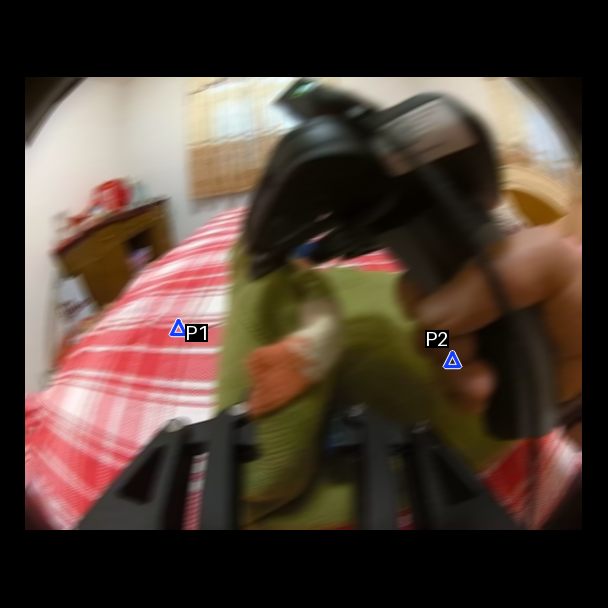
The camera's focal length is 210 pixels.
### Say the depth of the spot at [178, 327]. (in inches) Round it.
~9 in.

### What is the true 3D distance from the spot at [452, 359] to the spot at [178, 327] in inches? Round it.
~10 in.

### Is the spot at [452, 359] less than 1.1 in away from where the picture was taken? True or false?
False.

